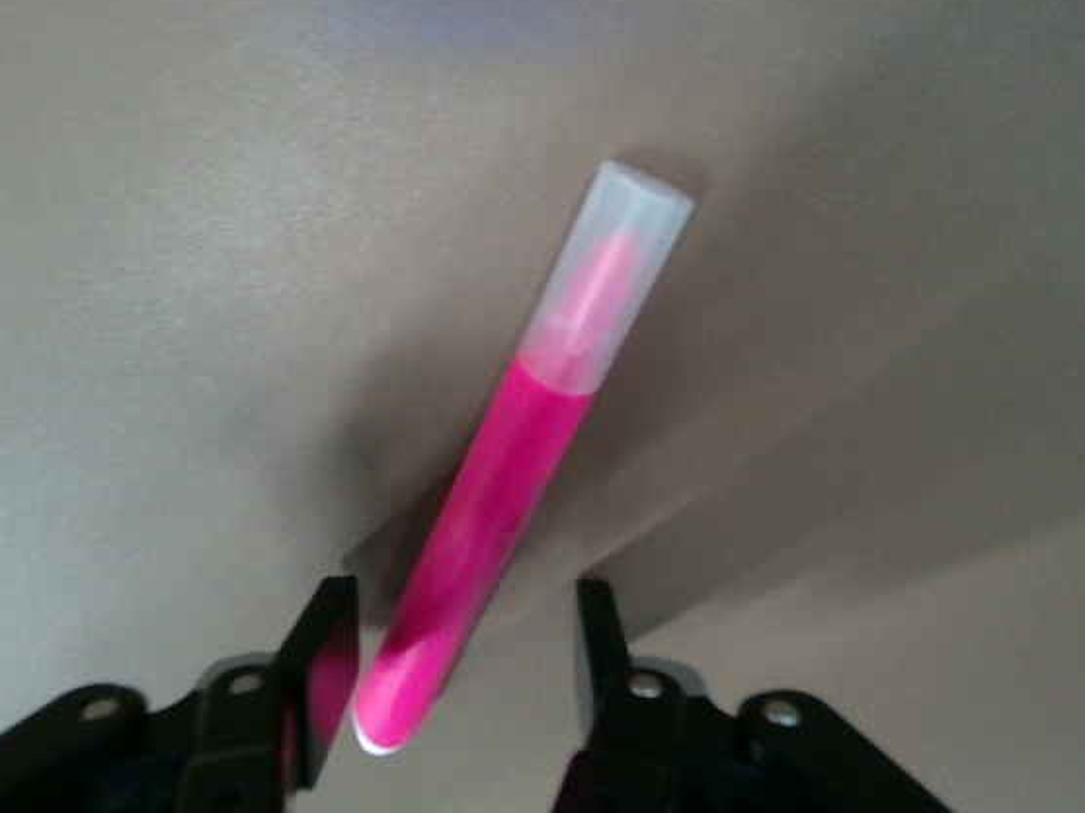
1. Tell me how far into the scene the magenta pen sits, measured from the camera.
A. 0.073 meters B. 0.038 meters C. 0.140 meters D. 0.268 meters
C.
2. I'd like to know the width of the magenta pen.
0.015 meters.
